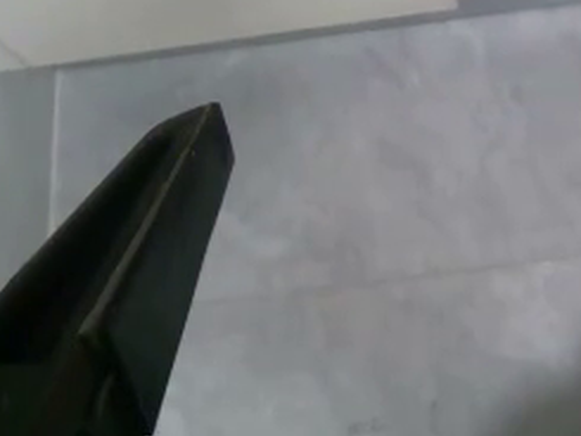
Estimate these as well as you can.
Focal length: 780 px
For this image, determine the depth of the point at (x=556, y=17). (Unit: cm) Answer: 73.0 cm
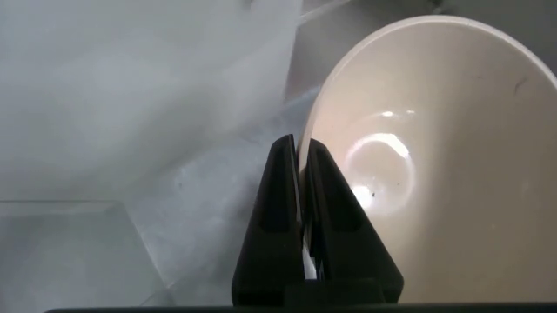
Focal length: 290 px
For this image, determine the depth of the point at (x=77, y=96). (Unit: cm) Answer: 24.1 cm
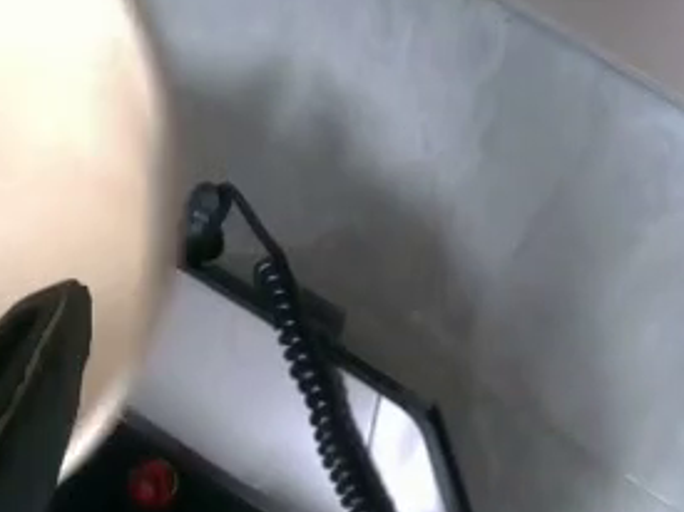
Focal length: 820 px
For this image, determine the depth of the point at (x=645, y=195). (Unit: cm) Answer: 65.7 cm
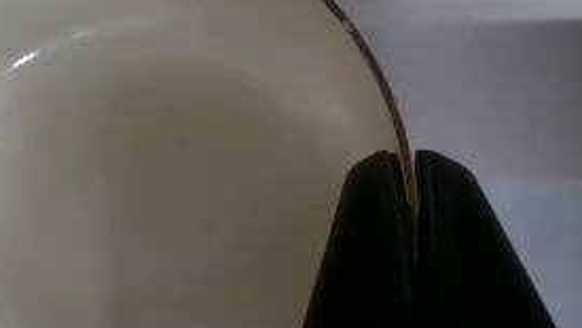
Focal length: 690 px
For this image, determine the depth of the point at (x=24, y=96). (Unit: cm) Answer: 19.8 cm
